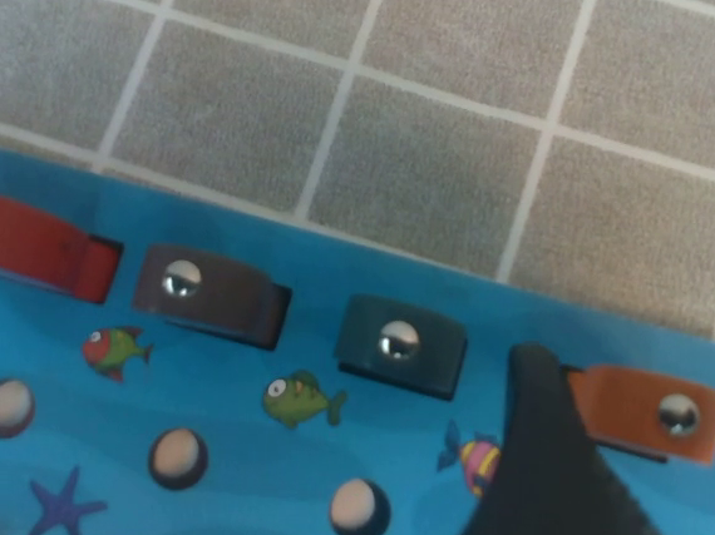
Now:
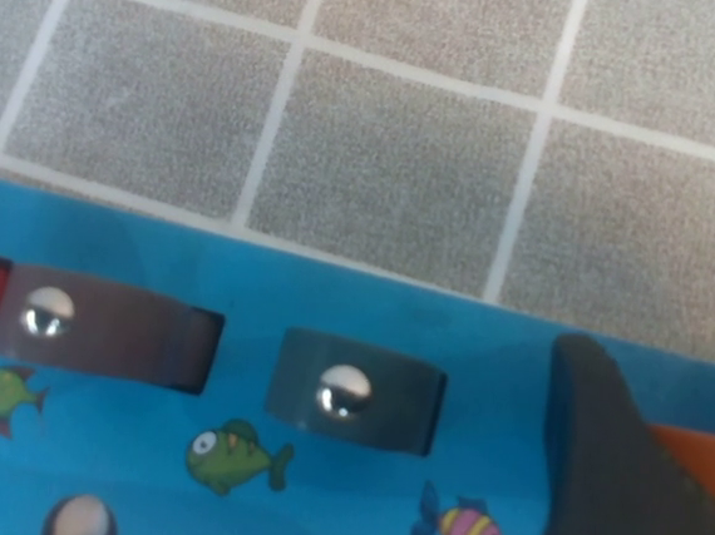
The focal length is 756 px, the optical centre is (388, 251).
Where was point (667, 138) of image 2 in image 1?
[646, 153]
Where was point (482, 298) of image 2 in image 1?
[495, 279]
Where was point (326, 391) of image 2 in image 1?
[385, 340]
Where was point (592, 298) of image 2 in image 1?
[583, 280]
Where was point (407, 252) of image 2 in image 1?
[435, 241]
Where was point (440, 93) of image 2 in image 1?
[464, 113]
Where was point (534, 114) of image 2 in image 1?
[539, 132]
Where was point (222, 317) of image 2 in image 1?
[290, 291]
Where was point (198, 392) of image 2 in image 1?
[272, 349]
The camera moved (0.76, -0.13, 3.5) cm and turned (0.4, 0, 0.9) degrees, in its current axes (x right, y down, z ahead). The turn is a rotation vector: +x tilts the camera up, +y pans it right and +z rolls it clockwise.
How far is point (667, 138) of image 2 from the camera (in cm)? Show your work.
Same point in image 1: (646, 153)
Lens distortion: small
Corrected for the turn = (646, 153) rotated by (-0.4, 0, -0.9) degrees = (644, 154)
Shift in x = 644 − 667 = -23 px
Pixels from centre = 644 − 388 = 256 px
Depth = (focal length × move right − pixels from centre × move ahead) ÷ shift = (756 × 0.76 − 256 × 3.5) ÷ (-23) = (574.56 − 896) ÷ (-23) = -321.44 ÷ (-23) = 14.0 cm
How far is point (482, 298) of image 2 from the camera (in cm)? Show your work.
Same point in image 1: (495, 279)
Lens distortion: small
Corrected for the turn = (495, 279) rotated by (-0.4, 0, -0.9) degrees = (495, 283)
Shift in y = 283 − 298 = -15 px
Pixels from centre = 283 − 251 = 32 px
Depth = (focal length × move down − pixels from centre × move ahead) ÷ shift = (756 × (-0.13) − 32 × 3.5) ÷ (-15) = (-98.28 − 112) ÷ (-15) = -210.28 ÷ (-15) = 14.0 cm
